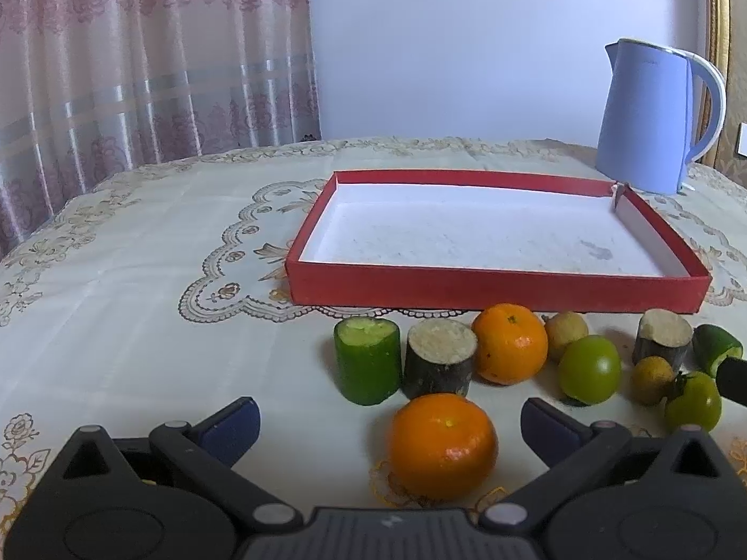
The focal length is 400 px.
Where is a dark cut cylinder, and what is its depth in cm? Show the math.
Position in the image: (442, 347)
Opposite edges: (406, 356), (474, 364)
Apparent size = √((474 - 406)² + (364 - 356)²) = 68 px
Real size ≈ 3.2 cm
Depth = focal length · real size / apparent size = 400 · 3.2 / 68 = 18.8 cm
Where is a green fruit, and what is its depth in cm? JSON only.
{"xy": [589, 366], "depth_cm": 17.9}
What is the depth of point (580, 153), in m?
0.620
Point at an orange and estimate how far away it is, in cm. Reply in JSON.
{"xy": [442, 441], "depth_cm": 14.1}
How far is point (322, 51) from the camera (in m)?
1.148
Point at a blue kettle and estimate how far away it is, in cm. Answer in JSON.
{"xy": [645, 148], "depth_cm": 46.5}
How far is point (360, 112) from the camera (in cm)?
124.1
